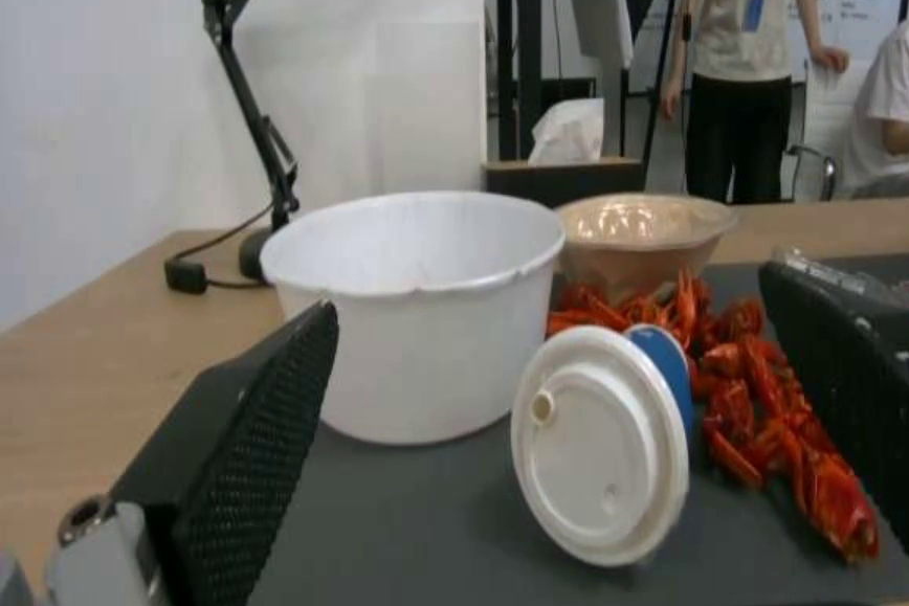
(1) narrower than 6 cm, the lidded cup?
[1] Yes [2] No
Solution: 2
